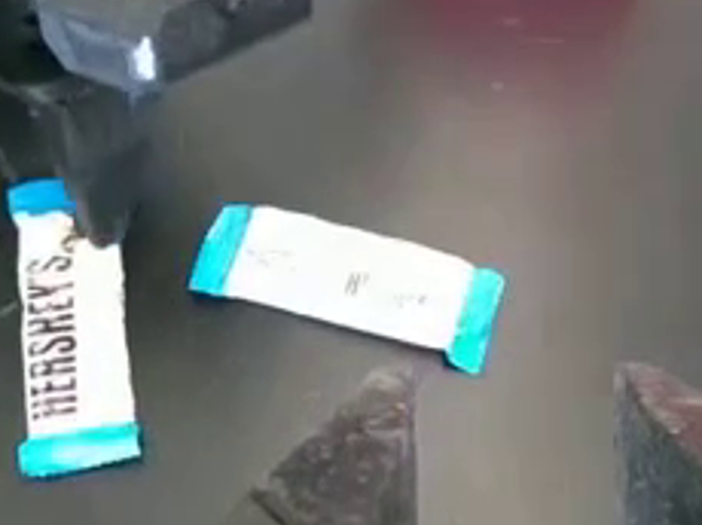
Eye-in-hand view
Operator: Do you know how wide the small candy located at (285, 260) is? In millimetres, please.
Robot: Somewhere near 29 millimetres.
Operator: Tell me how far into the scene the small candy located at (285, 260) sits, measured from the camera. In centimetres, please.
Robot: Estimated at 30.9 centimetres.
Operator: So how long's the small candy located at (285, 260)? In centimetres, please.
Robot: It comes to about 9.4 centimetres.
